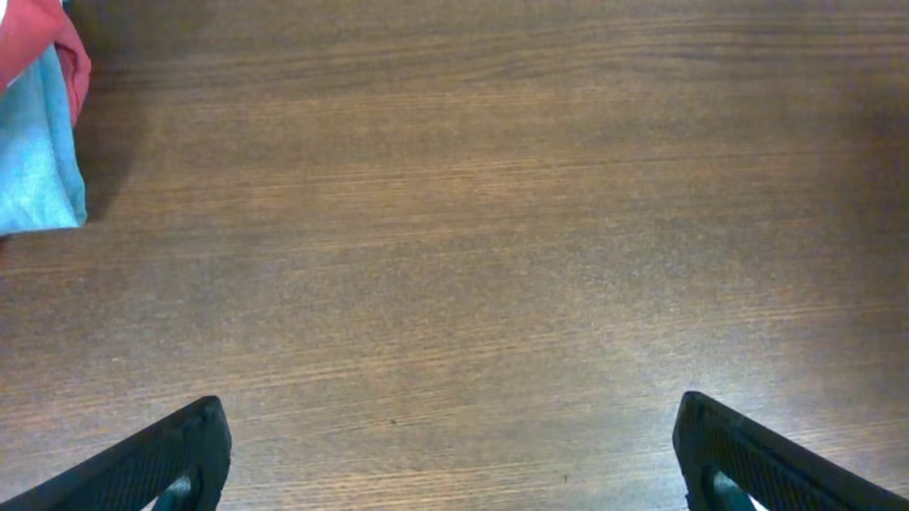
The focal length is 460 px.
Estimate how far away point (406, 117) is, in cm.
27.8
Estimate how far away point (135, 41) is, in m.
0.28
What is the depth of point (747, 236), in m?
0.28
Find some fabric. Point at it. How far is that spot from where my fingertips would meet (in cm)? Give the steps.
Where the fingertips would meet: at (451, 419), depth: about 9.5 cm
Fabric: at (43, 186), depth: about 22.4 cm
Forward = object depth - fingertip depth = 22.4 - 9.5 = 12.9 cm
Right of the fingertips: about -20.1 cm
Down from the fingertips: about -6.8 cm
Distance = sqrt(forward^2 + right^2 + down^2) = sqrt(12.9^2 + (-20.1)^2 + (-6.8)^2) = 24.8 cm
